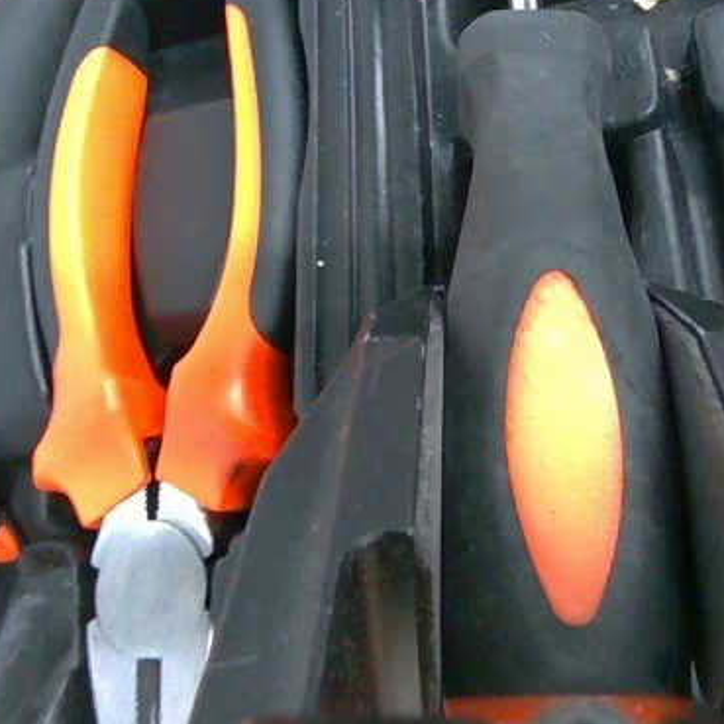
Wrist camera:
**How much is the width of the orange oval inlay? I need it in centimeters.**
1.1 centimeters.

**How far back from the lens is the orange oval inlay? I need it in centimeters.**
6.9 centimeters.

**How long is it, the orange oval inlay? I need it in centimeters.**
3.3 centimeters.

